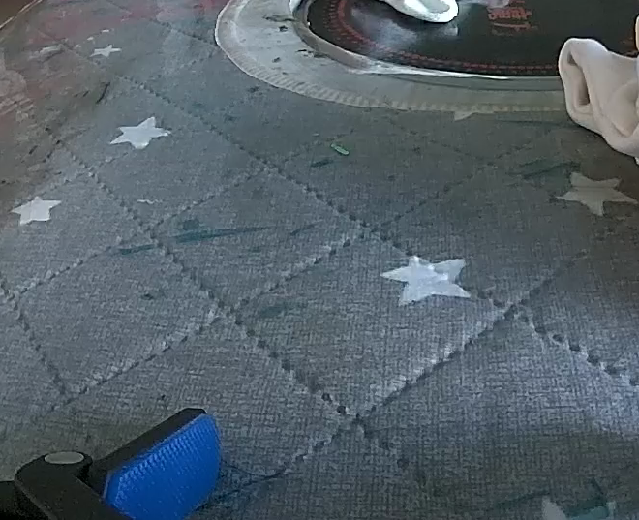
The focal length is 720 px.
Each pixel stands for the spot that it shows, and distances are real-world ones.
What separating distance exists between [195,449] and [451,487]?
0.055m

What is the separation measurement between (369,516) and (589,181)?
14.2 centimetres

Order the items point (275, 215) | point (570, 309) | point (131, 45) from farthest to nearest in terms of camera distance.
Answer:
point (131, 45) > point (275, 215) > point (570, 309)

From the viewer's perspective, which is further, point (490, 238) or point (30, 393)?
point (490, 238)

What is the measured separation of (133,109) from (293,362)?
180 millimetres

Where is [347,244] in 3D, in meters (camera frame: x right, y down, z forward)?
(0.008, -0.005, 0.220)

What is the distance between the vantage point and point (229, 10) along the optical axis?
409 mm

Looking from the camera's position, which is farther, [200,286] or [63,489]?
[200,286]

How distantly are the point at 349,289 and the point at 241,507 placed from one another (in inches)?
2.90

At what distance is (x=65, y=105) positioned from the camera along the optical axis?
33.5 centimetres

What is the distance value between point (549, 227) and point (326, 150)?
9.1cm

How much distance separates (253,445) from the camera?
0.165m

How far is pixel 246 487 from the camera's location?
0.156m

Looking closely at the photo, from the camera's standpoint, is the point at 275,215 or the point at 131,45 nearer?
the point at 275,215

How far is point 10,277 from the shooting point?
0.754 ft

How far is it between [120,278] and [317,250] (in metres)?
0.063

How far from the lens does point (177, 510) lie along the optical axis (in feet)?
0.426

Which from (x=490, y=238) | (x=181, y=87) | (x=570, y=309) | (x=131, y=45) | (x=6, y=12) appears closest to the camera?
(x=570, y=309)

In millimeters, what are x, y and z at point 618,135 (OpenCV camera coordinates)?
(85, -36, 193)

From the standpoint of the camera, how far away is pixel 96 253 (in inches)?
9.21

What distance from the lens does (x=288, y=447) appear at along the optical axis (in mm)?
164

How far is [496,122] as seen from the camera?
0.879 feet

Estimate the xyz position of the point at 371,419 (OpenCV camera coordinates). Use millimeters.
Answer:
(12, 38, 167)
